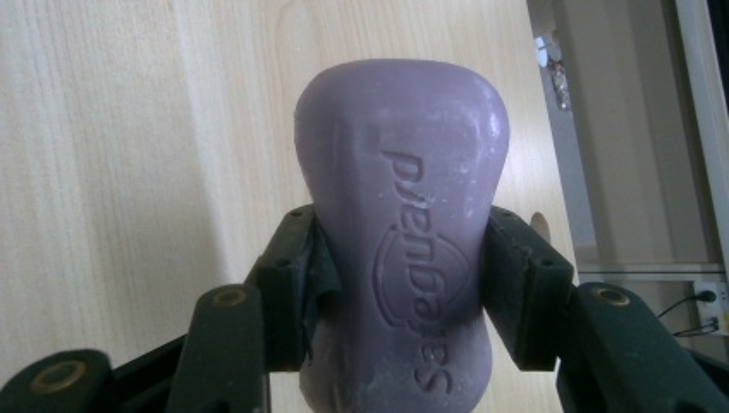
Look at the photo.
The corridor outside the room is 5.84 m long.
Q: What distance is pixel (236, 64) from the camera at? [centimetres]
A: 18.0
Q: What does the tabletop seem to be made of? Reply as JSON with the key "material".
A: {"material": "wood"}
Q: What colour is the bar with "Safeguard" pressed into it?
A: The bar is a muted purple.
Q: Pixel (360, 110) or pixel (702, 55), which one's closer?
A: pixel (360, 110)
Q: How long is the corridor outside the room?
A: 5.84 m
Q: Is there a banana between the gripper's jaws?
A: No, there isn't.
